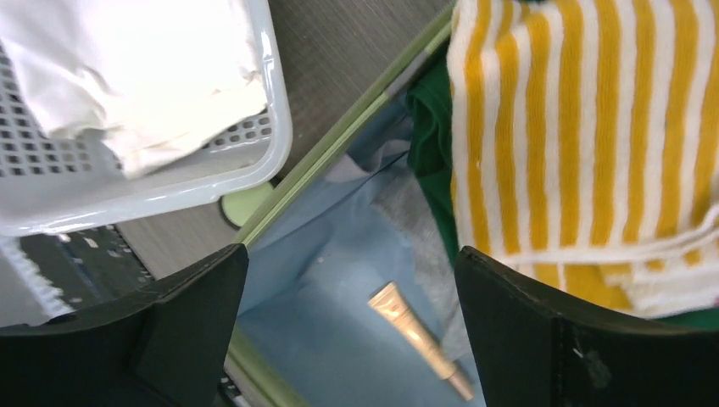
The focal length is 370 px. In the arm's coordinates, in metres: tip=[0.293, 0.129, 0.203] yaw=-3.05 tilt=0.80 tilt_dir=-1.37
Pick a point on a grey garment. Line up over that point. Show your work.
Grey garment: at (400, 203)
Going straight down, the gripper lands at: (372, 214)
Error right in the image ≈ 0.023 m
Error up in the image ≈ 0.011 m
Image right, in the arm's axes = (cos(yaw), sin(yaw)) = (cos(-3.05), sin(-3.05)) = (-0.996, -0.091)
Image up, in the arm's axes = (-sin(yaw), cos(yaw)) = (0.091, -0.996)
Move = error right × image right + error up × image up = 0.023 × (-0.996, -0.091) + 0.011 × (0.091, -0.996) = (-0.022, -0.013) m
Goal = tip + move = (0.293, 0.129) + (-0.022, -0.013) = (0.271, 0.116) m
Length of the move = √((-0.022)² + (-0.013)²) = 0.026 m
Lined up before the move (within 0.02 m)? 0.026 ≥ 0.02, so no
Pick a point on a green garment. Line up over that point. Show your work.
Green garment: at (427, 95)
Going straight down, the gripper lands at: (372, 214)
Error right in the image ≈ 0.037 m
Error up in the image ≈ 0.078 m
Image right, in the arm's axes = (cos(yaw), sin(yaw)) = (cos(-3.05), sin(-3.05)) = (-0.996, -0.091)
Image up, in the arm's axes = (-sin(yaw), cos(yaw)) = (0.091, -0.996)
Move = error right × image right + error up × image up = 0.037 × (-0.996, -0.091) + 0.078 × (0.091, -0.996) = (-0.030, -0.081) m
Goal = tip + move = (0.293, 0.129) + (-0.030, -0.081) = (0.263, 0.048) m
Length of the move = √((-0.030)² + (-0.081)²) = 0.086 m
Lined up before the move (within 0.02 m)? 0.086 ≥ 0.02, so no
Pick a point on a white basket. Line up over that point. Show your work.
White basket: at (68, 192)
Going straight down, the gripper lands at: (372, 214)
Error right in the image ≈ -0.275 m
Error up in the image ≈ 0.017 m
Image right, in the arm's axes = (cos(yaw), sin(yaw)) = (cos(-3.05), sin(-3.05)) = (-0.996, -0.091)
Image up, in the arm's axes = (-sin(yaw), cos(yaw)) = (0.091, -0.996)
Move = error right × image right + error up × image up = -0.275 × (-0.996, -0.091) + 0.017 × (0.091, -0.996) = (0.275, 0.008) m
Goal = tip + move = (0.293, 0.129) + (0.275, 0.008) = (0.568, 0.137) m
Length of the move = √(0.275² + 0.008²) = 0.275 m
Lined up before the move (within 0.02 m)? 0.275 ≥ 0.02, so no
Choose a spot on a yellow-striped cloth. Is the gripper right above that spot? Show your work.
Yellow-striped cloth: at (585, 75)
Going straight down, the gripper lands at: (372, 214)
Error right in the image ≈ 0.111 m
Error up in the image ≈ 0.079 m
Image right, in the arm's axes = (cos(yaw), sin(yaw)) = (cos(-3.05), sin(-3.05)) = (-0.996, -0.091)
Image up, in the arm's axes = (-sin(yaw), cos(yaw)) = (0.091, -0.996)
Move = error right × image right + error up × image up = 0.111 × (-0.996, -0.091) + 0.079 × (0.091, -0.996) = (-0.103, -0.089) m
Goal = tip + move = (0.293, 0.129) + (-0.103, -0.089) = (0.190, 0.040) m
Length of the move = √((-0.103)² + (-0.089)²) = 0.136 m
Lined up (within 0.02 m)? 0.136 ≥ 0.02, so no
